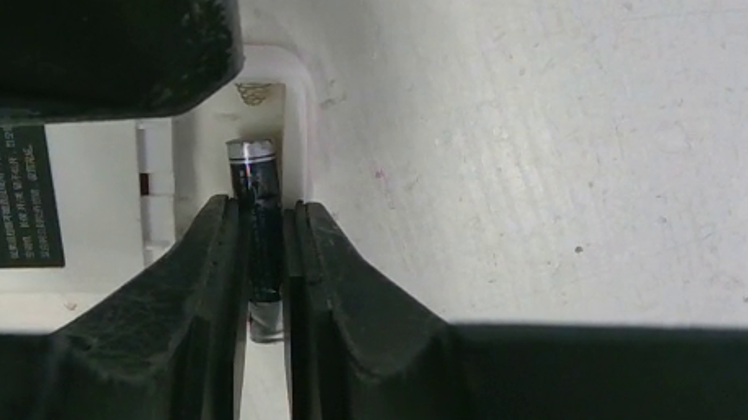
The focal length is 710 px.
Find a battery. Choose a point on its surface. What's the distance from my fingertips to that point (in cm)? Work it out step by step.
Where the fingertips would meet: pixel (264, 215), depth ≈ 14.9 cm
Battery: pixel (252, 157), depth ≈ 13.9 cm
Ahead = object depth - fingertip depth = 13.9 - 14.9 = -1.0 cm
Right of the fingertips ≈ -0.2 cm
Down from the fingertips ≈ -1.2 cm
Distance = √(ahead² + right² + down²) = √((-1.0)² + (-0.2)² + (-1.2)²) = 1.6 cm
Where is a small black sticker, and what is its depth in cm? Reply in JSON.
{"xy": [7, 174], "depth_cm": 13.9}
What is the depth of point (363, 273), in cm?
10.2
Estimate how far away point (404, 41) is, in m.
0.145
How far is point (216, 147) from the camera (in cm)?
15.5
